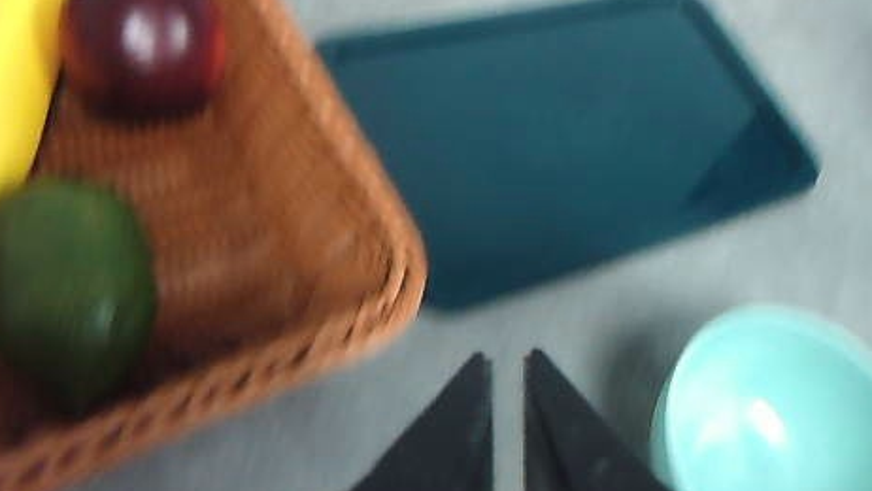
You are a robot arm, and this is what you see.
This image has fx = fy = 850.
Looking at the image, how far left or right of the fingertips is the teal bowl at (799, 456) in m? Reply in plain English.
0.127 m to the right, more or less.
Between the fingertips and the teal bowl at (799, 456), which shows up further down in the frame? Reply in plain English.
In the frame, the teal bowl at (799, 456) appears further down.
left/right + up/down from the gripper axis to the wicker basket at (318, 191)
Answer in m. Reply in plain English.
It's 0.079 m to the left and 0.059 m down in the gripper's frame.
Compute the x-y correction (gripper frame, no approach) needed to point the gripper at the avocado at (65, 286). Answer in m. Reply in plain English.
To line the gripper up with the avocado at (65, 286) in its own frame, it should move 0.146 m to the left and 0.063 m down.
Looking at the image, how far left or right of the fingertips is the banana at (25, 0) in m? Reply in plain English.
0.192 m to the left, more or less.
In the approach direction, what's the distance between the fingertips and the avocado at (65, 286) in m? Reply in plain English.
Approximately 0.145 m.
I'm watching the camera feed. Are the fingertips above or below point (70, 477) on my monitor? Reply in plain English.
In the shot, the fingertips are above point (70, 477).
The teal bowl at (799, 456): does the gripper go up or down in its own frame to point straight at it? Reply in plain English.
In the gripper's own frame, pointing straight at the teal bowl at (799, 456) requires the gripper to move down.
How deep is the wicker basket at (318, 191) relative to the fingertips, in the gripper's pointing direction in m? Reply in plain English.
About 0.217 m along the axis.
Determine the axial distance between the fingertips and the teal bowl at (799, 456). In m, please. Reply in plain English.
Still 0.209 m.
